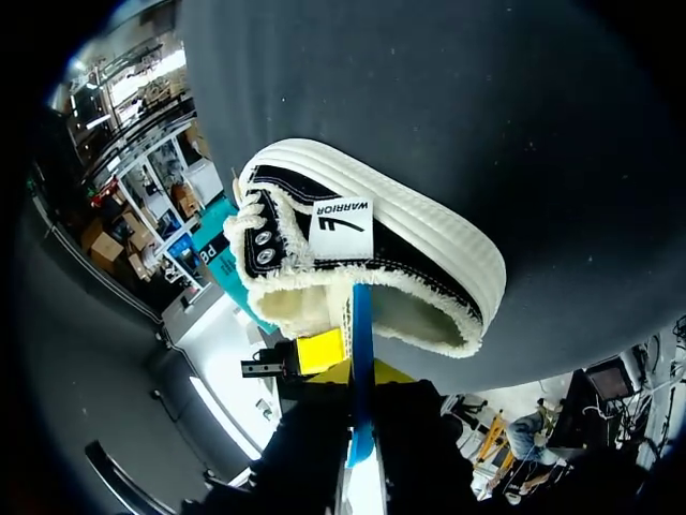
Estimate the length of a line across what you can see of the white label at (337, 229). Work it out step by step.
Real size ≈ 3.4 cm
Edges: (308, 230), (373, 228)
Apparent size = √((373 - 308)² + (230 - 228)²) = 65 px
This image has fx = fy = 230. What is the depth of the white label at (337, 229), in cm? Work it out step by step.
Depth = focal length × real size / apparent size = 230 × 3.4 / 65 = 12.0 cm
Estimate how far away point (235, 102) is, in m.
0.186
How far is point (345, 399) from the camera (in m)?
0.071
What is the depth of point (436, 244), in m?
0.100
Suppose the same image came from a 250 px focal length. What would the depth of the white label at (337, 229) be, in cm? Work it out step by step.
Depth = focal length × real size / apparent size = 250 × 3.4 / 65 = 13.1 cm
